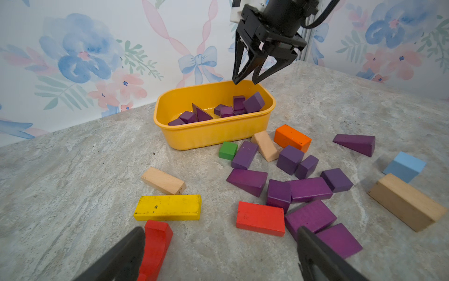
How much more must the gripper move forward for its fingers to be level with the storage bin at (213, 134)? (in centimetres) 21.2 cm in the pointing direction.
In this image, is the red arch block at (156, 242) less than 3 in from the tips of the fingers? No
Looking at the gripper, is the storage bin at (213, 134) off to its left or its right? Left, I think.
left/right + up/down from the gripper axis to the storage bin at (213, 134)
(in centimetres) Move 1.5 cm left and 3.4 cm down.
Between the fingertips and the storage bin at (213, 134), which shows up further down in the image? In the image, the fingertips appear further down.
